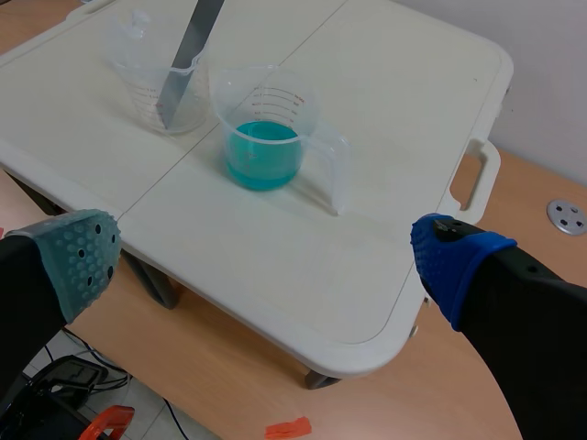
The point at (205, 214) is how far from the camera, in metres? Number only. 0.350
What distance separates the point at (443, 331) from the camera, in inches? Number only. 21.4
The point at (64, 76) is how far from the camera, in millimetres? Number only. 419
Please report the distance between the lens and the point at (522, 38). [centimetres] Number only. 59.0
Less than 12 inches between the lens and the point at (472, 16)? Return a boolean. False
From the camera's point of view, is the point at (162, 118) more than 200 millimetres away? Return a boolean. True
